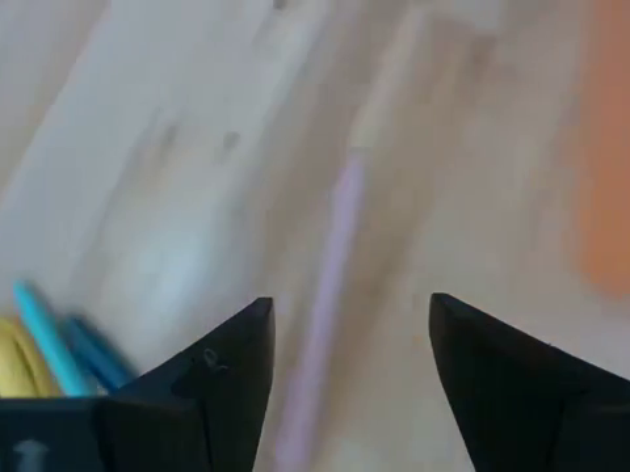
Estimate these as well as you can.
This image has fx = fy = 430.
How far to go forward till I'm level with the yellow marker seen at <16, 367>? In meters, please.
0.05 m.

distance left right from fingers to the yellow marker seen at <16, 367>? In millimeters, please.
131 mm to the left.

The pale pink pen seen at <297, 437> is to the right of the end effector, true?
Nope.

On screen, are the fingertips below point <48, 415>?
Nope.

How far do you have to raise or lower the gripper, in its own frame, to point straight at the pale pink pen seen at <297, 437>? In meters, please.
0.08 m down.

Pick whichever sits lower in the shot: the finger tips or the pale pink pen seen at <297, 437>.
The pale pink pen seen at <297, 437>.

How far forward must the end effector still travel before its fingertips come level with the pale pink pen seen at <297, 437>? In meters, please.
0.04 m.

